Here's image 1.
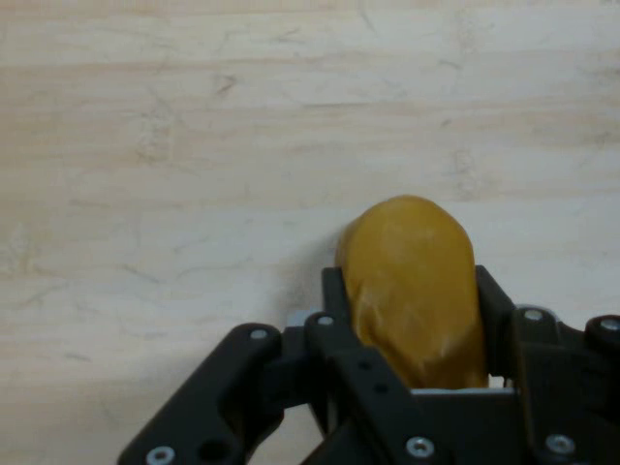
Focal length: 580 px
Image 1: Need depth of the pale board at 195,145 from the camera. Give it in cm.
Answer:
22.9 centimetres
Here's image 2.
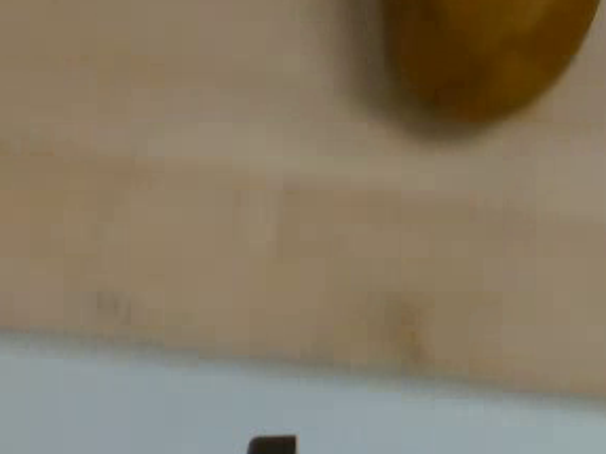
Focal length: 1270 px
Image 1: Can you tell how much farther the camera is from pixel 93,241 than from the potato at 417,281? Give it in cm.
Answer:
4.5 centimetres
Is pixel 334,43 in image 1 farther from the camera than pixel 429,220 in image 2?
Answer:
nope
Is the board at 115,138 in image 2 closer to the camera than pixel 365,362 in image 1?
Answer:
nope
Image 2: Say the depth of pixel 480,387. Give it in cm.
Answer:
32.2 centimetres
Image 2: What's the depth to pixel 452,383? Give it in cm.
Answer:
32.1 centimetres
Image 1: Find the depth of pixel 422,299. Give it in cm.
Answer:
16.7 centimetres
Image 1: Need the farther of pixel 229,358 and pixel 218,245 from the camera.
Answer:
pixel 218,245
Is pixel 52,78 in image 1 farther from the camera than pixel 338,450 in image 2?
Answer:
nope
